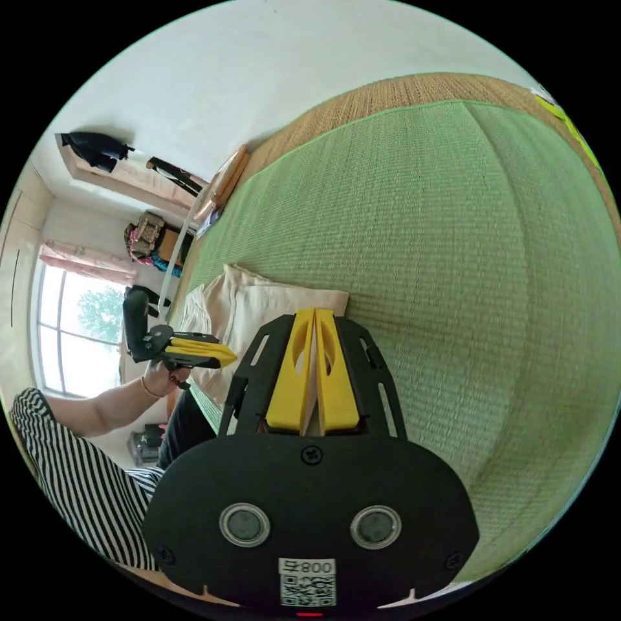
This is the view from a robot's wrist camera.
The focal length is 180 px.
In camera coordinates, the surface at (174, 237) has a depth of 2.250 meters.
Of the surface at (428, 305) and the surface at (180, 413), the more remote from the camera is the surface at (180, 413).
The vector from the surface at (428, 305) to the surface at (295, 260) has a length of 0.258 meters.
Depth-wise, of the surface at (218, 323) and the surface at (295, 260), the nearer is the surface at (295, 260).
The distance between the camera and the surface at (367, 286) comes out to 0.255 meters.
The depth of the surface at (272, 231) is 0.442 meters.
